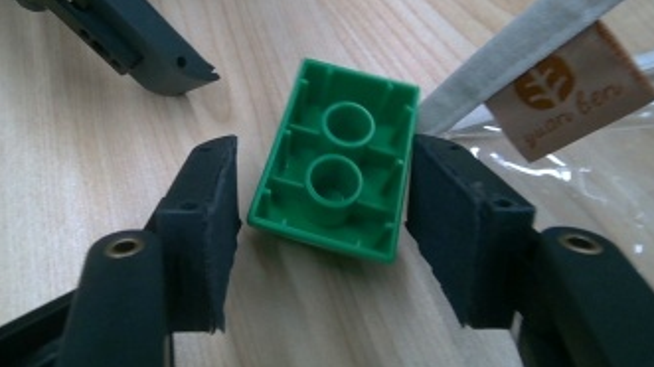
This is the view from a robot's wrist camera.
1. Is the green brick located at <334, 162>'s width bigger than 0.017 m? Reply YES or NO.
YES.
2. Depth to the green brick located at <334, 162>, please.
0.088 m.
